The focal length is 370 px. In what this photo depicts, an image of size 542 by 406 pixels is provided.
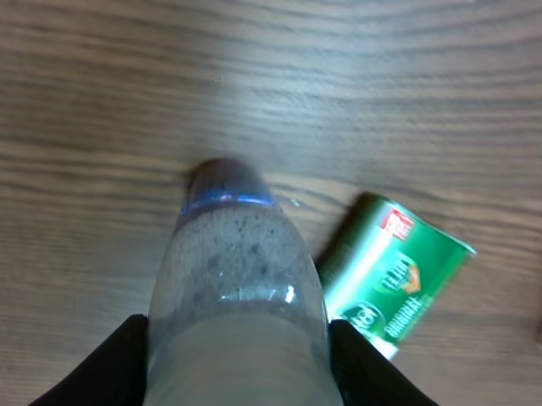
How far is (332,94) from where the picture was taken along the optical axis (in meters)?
0.179

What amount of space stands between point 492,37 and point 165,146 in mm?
166

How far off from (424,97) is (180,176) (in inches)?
4.99

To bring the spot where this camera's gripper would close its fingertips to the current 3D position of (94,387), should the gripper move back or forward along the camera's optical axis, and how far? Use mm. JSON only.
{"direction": "back", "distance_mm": 37}

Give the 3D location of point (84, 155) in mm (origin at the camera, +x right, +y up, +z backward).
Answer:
(-89, 23, -168)

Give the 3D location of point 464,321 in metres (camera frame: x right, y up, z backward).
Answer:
(0.118, -0.073, -0.231)

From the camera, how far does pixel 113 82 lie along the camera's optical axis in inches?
6.36

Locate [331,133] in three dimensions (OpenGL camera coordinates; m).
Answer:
(0.030, 0.034, -0.184)

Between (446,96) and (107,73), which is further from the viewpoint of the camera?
(446,96)

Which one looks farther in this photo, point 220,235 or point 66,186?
point 66,186

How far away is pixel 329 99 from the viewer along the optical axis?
18.0 centimetres

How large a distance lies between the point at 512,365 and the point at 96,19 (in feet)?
1.023

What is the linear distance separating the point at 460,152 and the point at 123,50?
0.174m

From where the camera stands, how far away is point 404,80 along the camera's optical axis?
0.183 meters

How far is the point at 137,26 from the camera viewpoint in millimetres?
157

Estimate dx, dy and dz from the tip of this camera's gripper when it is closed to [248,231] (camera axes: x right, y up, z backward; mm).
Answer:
(2, 26, -3)

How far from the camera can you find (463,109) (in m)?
0.192

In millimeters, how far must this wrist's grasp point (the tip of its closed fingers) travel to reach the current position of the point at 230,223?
29

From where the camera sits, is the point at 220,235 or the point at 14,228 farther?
the point at 14,228

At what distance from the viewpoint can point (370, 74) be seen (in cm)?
17.9

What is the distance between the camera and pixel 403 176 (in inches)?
7.75

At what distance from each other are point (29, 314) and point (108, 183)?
3.39 inches

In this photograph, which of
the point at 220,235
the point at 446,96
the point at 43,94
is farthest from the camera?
the point at 446,96

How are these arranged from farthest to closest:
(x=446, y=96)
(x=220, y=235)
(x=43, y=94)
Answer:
(x=446, y=96) → (x=43, y=94) → (x=220, y=235)

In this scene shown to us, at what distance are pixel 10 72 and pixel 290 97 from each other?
127 mm

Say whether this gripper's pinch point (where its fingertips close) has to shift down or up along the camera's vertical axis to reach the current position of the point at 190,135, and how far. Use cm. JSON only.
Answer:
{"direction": "up", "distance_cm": 6.6}

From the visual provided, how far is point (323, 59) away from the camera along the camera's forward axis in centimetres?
17.4
